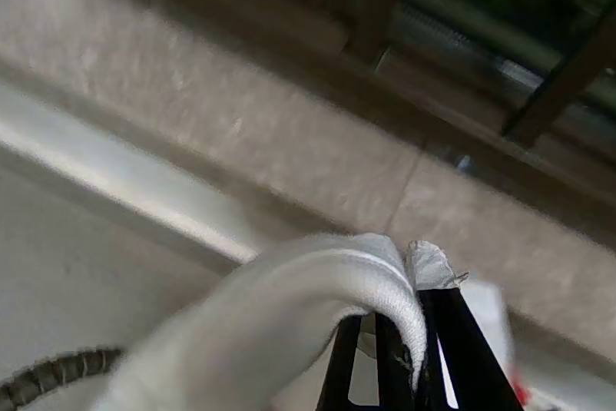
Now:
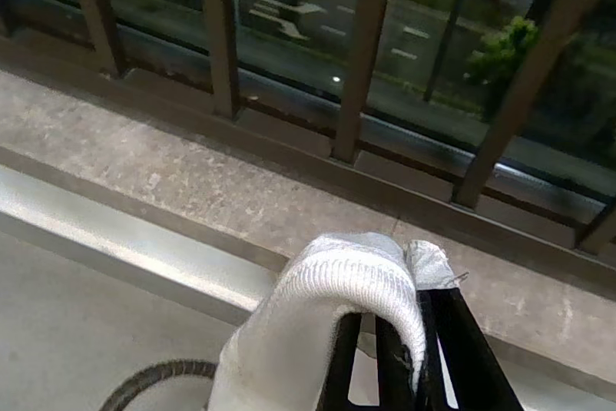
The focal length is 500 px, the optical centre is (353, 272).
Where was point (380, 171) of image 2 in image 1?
[410, 82]
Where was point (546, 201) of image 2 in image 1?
[615, 148]
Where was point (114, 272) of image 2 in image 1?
[42, 182]
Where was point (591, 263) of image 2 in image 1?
out of view
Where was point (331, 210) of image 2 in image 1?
[336, 130]
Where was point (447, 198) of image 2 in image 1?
[496, 130]
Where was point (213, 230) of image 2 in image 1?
[171, 141]
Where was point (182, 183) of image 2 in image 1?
[129, 67]
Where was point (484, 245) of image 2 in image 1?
[531, 198]
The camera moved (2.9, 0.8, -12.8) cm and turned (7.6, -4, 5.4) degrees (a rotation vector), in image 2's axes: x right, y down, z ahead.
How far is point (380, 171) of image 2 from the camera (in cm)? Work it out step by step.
Same point in image 1: (410, 82)
Lens distortion: small
Corrected for the turn = (410, 82) rotated by (-7.6, 4, -5.4) degrees = (428, 147)
Shift in x = 428 - 380 = 48 px
Pixels from centre = 428 - 353 = 75 px
Depth = (focal length * move right - pixels from centre * move ahead) / shift = (500 * 2.9 - 75 * (-12.8)) / 48 = (1450 - (-960)) / 48 = 2410 / 48 = 50.2 cm
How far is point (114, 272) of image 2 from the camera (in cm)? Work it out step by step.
Same point in image 1: (42, 182)
Lens distortion: small
Corrected for the turn = (42, 182) rotated by (-7.6, 4, -5.4) degrees = (88, 278)
Shift in x = 88 - 114 = -26 px
Pixels from centre = 88 - 353 = -265 px
Depth = (focal length * move right - pixels from centre * move ahead) / shift = (500 * 2.9 - (-265) * (-12.8)) / (-26) = (1450 - 3392) / (-26) = -1942 / (-26) = 74.7 cm
